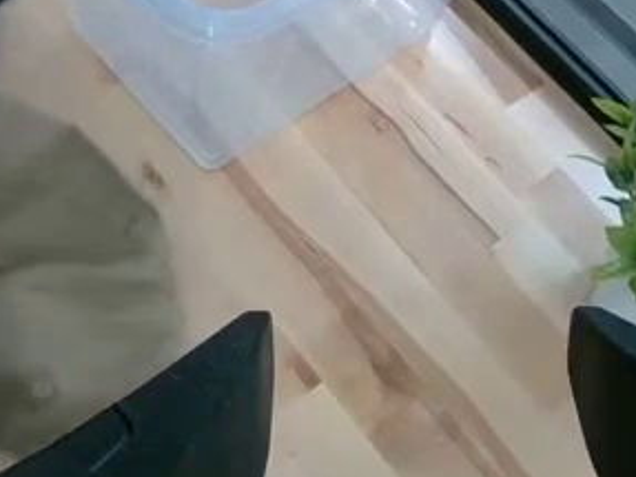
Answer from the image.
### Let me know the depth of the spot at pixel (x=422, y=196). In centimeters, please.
~44.9 centimeters

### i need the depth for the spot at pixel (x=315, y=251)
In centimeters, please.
~42.1 centimeters

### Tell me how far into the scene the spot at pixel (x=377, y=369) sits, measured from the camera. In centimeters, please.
~39.5 centimeters

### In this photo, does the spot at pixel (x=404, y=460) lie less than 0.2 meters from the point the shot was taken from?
No

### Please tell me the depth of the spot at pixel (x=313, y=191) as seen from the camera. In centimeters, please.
~43.9 centimeters

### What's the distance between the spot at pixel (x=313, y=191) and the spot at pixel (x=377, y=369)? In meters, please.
~0.115 meters

